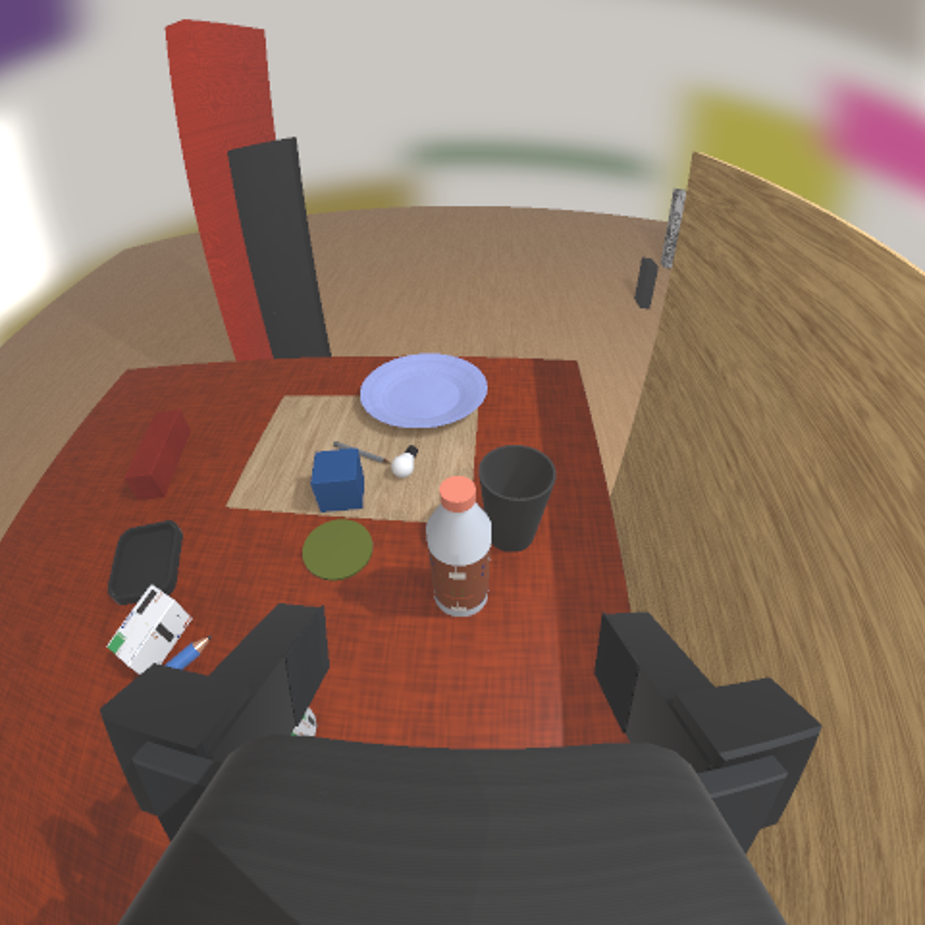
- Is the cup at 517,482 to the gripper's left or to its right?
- The answer is right.
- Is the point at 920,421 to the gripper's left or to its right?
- The answer is right.
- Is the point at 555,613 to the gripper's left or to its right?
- The answer is right.
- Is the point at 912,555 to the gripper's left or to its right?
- The answer is right.
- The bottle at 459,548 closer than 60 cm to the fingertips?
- yes
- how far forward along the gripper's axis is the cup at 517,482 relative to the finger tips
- About 430 mm, forward only.
